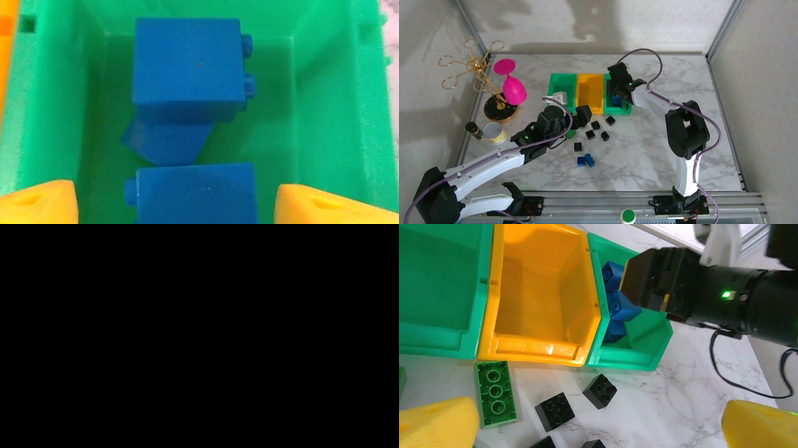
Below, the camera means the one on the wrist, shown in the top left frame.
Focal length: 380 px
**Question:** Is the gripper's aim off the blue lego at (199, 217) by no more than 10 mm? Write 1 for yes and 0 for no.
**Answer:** 0

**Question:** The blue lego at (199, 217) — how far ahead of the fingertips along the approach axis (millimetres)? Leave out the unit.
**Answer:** 18

